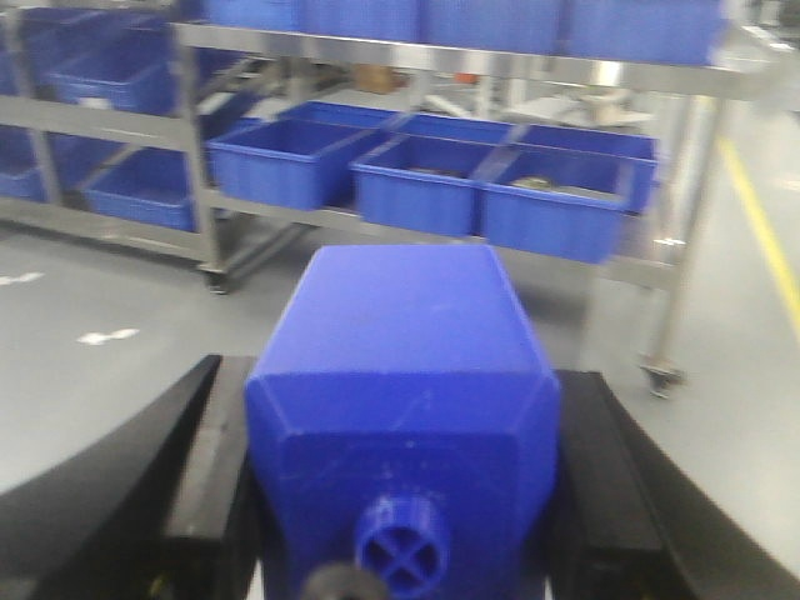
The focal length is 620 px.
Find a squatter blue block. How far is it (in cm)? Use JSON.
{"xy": [400, 338], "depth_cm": 9.5}
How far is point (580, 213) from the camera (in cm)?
148.6
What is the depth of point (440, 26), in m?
1.452
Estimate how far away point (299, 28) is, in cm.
161.2
